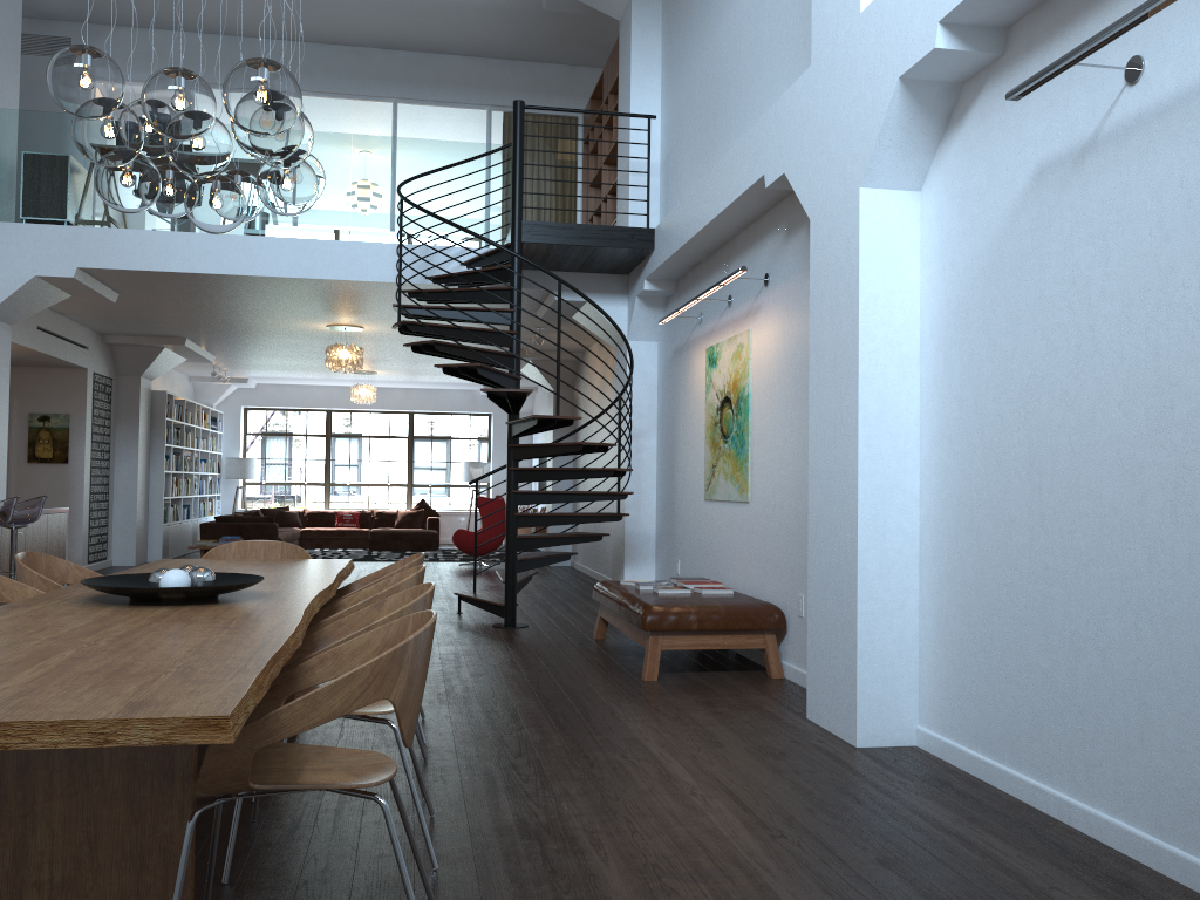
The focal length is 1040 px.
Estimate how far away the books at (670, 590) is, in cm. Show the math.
Endpoints: (653, 591), (692, 591)
Physical size ≈ 26.3 cm
Size in the image = 692 − 653 = 39 px
Depth = focal length × physical size ÷ size in the image = 1040 × 26.3 ÷ 39 = 701.3 cm
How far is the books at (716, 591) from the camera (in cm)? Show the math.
Endpoints: (695, 591), (733, 591)
Physical size ≈ 26.0 cm
Size in the image = 733 − 695 = 38 px
Depth = focal length × physical size ÷ size in the image = 1040 × 26.0 ÷ 38 = 711.6 cm
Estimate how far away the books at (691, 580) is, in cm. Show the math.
Endpoints: (675, 581), (713, 581)
Physical size ≈ 27.6 cm
Size in the image = 713 − 675 = 38 px
Depth = focal length × physical size ÷ size in the image = 1040 × 27.6 ÷ 38 = 755.4 cm
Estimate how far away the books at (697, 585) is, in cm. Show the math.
Endpoints: (676, 584), (724, 585)
Physical size ≈ 33.4 cm
Size in the image = √((724 − 676)² + (585 − 584)²) = 48 px
Depth = focal length × physical size ÷ size in the image = 1040 × 33.4 ÷ 48 = 723.7 cm
